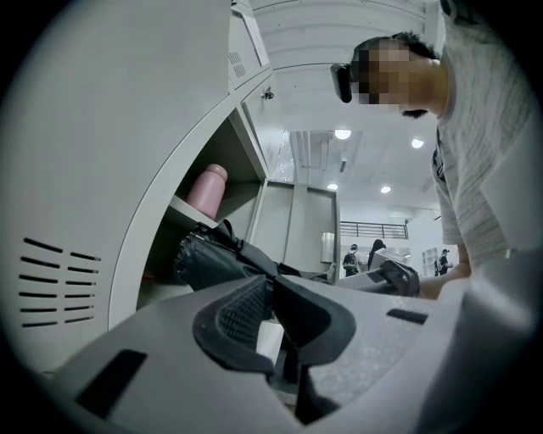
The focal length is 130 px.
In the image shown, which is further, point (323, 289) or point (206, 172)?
point (206, 172)

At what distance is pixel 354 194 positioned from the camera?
5648 millimetres

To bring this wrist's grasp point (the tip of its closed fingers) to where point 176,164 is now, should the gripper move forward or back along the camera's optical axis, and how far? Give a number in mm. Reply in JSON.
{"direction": "forward", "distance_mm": 20}

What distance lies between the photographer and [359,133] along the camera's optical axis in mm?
3042

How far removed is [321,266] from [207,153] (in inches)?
19.45

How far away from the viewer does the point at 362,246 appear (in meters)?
5.375

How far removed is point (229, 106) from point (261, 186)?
262 millimetres

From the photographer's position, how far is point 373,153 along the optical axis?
341.4 centimetres

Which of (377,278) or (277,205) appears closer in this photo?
(377,278)

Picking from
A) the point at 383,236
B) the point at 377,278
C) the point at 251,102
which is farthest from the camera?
the point at 383,236

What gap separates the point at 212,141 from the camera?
315mm

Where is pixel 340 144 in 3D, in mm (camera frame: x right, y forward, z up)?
(2294, 3599, 2368)

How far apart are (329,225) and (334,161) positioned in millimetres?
4956

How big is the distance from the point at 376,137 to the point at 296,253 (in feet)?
15.739

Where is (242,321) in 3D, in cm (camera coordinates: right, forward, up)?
(-2.0, 7.2, -7.2)

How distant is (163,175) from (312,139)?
464.4 cm

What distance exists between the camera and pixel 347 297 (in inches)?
2.45

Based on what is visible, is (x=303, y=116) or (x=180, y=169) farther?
(x=303, y=116)

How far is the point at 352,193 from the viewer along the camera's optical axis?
5.656 meters

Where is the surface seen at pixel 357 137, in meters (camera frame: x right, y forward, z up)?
(2.693, 3.172, 2.448)

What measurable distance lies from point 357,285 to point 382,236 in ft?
25.433

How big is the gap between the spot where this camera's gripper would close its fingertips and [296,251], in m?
0.241

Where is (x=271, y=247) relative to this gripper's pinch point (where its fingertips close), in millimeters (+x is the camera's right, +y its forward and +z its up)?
(-8, 241, -36)

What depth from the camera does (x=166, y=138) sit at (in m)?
0.105

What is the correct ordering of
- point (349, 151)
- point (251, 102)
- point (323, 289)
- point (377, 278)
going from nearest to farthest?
point (323, 289) < point (377, 278) < point (251, 102) < point (349, 151)

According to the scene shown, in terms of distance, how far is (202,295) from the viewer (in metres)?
0.068

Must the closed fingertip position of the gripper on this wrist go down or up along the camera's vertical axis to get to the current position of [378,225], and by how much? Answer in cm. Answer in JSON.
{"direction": "down", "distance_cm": 46.2}
